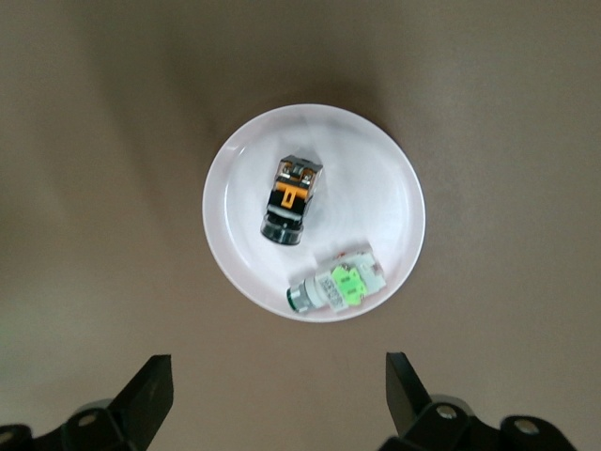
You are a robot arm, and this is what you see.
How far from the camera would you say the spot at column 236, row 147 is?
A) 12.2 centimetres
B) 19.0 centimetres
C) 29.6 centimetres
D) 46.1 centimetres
C) 29.6 centimetres
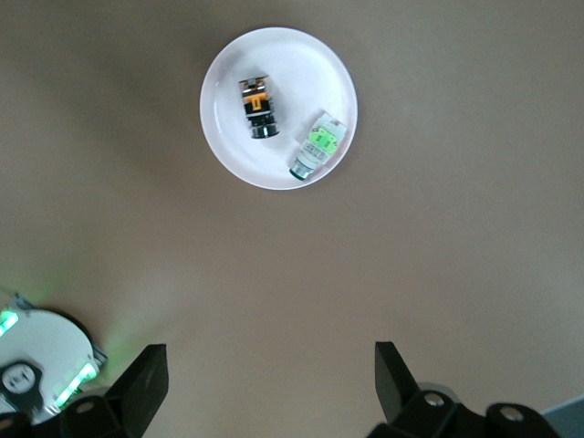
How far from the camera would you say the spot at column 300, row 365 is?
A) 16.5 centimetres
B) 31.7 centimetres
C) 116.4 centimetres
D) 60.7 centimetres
D) 60.7 centimetres
